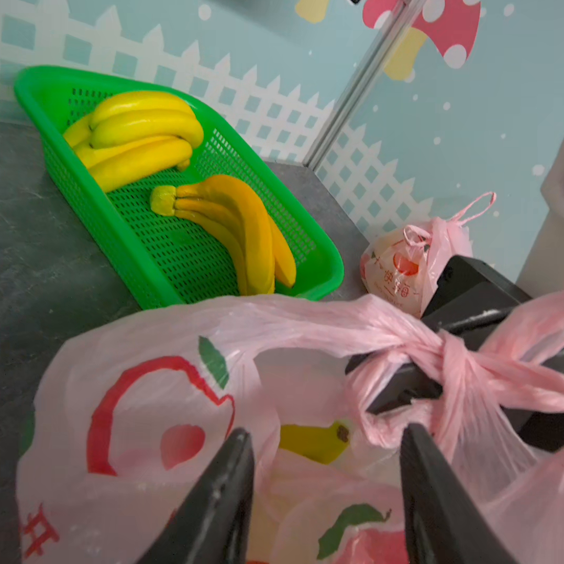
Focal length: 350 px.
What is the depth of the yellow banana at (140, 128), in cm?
42.7
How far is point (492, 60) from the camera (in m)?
0.67
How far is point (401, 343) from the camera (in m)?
0.12
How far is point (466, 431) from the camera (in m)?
0.11
